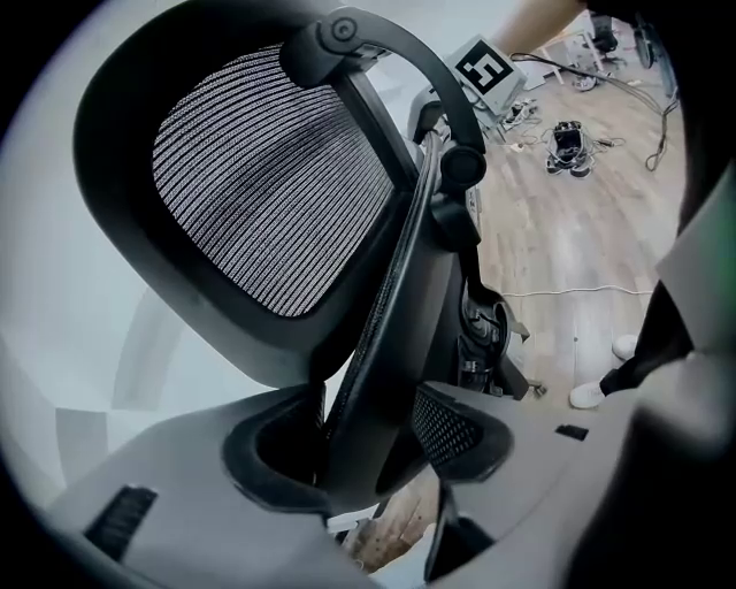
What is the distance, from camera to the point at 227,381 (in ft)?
2.029

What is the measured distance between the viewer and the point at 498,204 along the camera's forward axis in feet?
4.295

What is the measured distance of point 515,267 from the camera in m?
0.989

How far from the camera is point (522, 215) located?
1.057m
